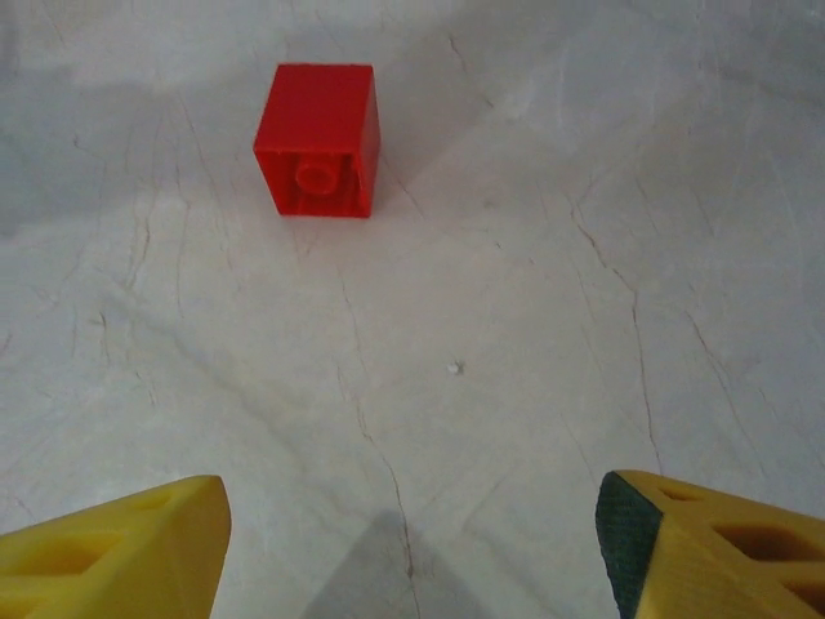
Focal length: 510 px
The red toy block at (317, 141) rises 3 cm from the work surface.
